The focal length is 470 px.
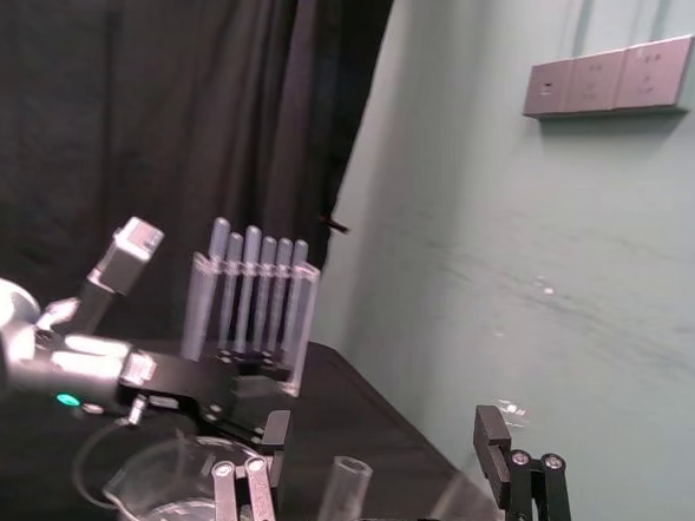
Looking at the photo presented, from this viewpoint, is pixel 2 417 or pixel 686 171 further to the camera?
pixel 686 171

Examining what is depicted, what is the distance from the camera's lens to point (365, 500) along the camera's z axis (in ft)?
1.554

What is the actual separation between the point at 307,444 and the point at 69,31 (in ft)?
3.415

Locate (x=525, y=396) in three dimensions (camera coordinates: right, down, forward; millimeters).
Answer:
(293, 224, 755)

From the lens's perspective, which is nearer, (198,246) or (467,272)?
(467,272)

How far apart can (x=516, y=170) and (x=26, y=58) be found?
3.472 feet

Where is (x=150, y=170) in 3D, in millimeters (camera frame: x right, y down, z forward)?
(-478, -219, 1134)

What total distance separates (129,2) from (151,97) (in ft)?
0.668

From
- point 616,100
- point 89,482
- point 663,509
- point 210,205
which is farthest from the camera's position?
point 210,205

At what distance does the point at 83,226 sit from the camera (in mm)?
1119

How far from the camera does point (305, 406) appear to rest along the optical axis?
625 mm

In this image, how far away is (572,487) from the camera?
0.671m

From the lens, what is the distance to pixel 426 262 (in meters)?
0.997

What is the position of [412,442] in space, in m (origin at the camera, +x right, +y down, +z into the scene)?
(0.084, 0.236, 0.598)

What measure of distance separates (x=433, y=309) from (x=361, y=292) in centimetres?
28.0

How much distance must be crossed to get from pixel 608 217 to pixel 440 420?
49.2 centimetres

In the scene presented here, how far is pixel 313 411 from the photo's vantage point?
0.616 metres

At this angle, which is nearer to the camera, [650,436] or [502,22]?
[650,436]

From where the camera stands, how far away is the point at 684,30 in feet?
1.994

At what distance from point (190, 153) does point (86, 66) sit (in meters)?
0.297

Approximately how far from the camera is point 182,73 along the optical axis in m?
1.112

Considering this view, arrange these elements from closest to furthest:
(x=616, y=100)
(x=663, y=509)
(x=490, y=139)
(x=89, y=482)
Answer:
(x=89, y=482), (x=663, y=509), (x=616, y=100), (x=490, y=139)

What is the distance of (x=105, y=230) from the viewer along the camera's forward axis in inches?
44.55
